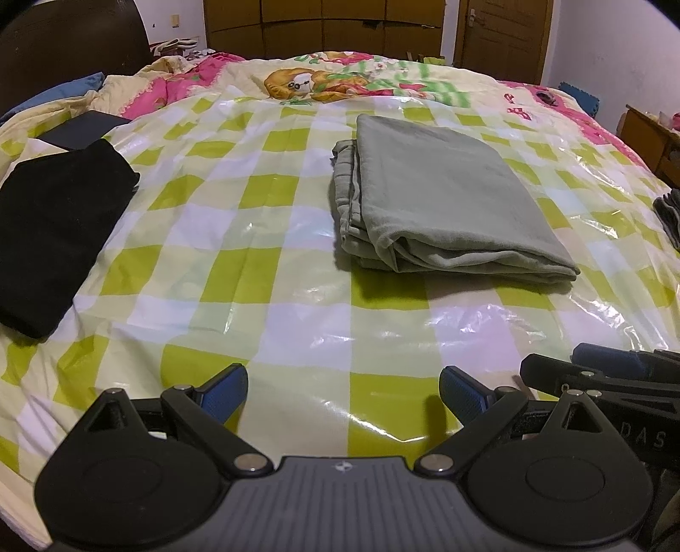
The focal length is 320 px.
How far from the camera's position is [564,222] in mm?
297

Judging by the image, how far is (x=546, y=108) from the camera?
654 millimetres

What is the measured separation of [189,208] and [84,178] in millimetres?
150

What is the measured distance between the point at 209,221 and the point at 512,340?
266 millimetres

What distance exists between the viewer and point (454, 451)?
0.205 ft

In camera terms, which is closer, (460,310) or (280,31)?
(460,310)

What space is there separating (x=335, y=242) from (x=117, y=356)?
7.24 inches

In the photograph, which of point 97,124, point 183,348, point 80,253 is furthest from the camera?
point 97,124

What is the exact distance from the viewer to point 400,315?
20.8 cm

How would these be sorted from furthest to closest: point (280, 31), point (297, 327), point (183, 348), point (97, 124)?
1. point (280, 31)
2. point (97, 124)
3. point (297, 327)
4. point (183, 348)

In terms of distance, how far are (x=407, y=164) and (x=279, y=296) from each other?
17.3 centimetres

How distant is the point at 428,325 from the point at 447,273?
5.2 centimetres

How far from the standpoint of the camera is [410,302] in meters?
0.215

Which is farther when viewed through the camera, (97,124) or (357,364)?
(97,124)

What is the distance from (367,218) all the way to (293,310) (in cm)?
8.0

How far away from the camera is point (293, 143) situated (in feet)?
1.166

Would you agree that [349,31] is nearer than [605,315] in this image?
No

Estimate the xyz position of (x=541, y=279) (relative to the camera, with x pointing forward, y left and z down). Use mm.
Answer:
(225, -163, -12)

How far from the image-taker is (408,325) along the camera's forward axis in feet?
0.661

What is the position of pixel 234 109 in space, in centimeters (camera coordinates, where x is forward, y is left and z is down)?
(46.2, 18.8, -32.2)

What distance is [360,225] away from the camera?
21.9 cm

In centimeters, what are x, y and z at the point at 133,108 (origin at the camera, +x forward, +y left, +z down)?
(57.6, 53.8, -47.5)

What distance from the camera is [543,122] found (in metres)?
0.557
